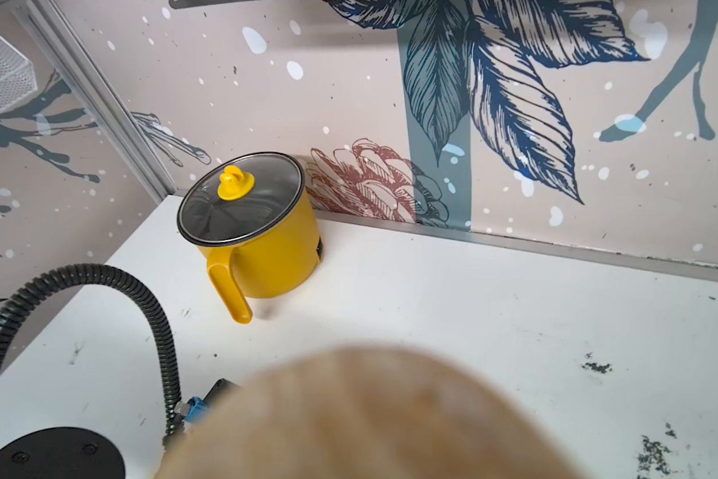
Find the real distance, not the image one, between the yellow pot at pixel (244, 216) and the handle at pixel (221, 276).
The distance separating the yellow pot at pixel (244, 216) and the handle at pixel (221, 276) is roughly 74 millimeters.
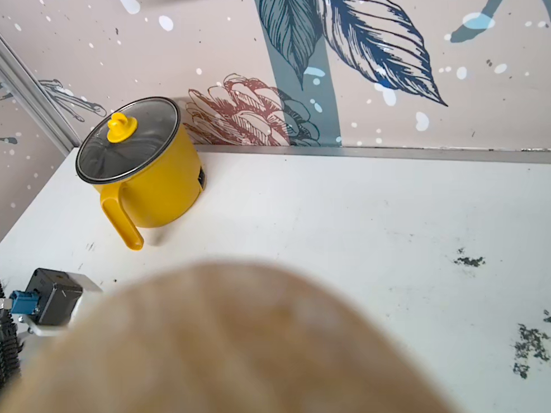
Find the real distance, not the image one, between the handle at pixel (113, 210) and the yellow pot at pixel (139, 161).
The distance separating the handle at pixel (113, 210) and the yellow pot at pixel (139, 161) is roughly 70 millimeters.
